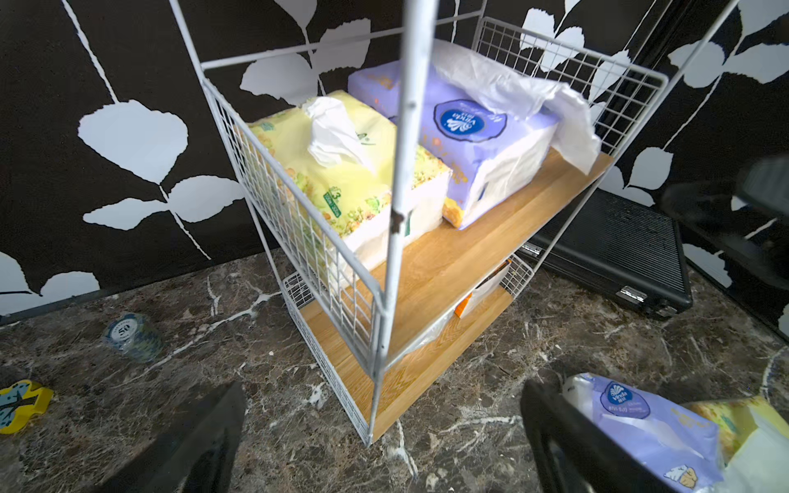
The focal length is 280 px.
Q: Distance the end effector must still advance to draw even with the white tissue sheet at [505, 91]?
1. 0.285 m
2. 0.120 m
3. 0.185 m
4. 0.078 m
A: 2.
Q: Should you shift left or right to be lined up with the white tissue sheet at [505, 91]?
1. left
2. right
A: 2.
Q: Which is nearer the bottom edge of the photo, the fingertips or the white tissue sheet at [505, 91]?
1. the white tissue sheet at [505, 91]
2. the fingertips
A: 2.
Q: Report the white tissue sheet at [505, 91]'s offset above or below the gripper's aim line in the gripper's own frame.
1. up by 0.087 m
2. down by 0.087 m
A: 1.
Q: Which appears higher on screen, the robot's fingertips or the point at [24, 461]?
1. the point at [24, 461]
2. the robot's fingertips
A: 2.
